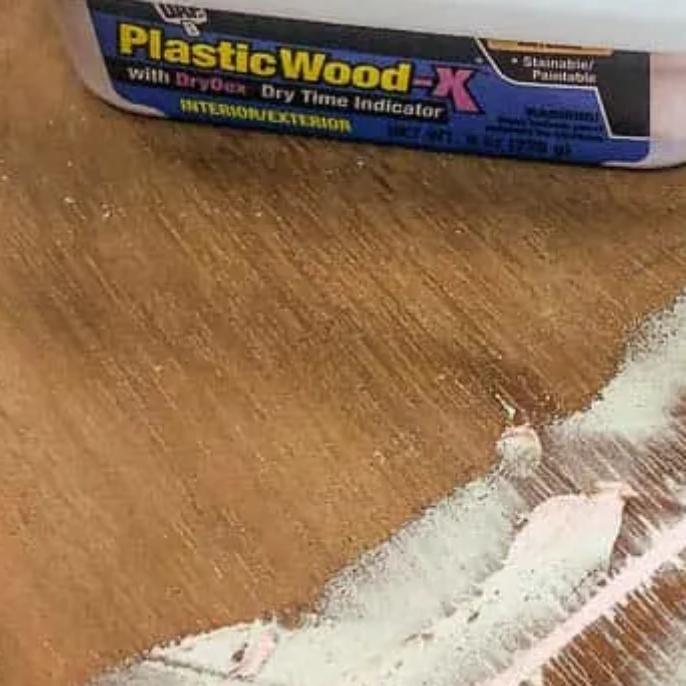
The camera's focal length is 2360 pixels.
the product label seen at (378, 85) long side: 0.070m
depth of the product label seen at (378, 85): 0.301m
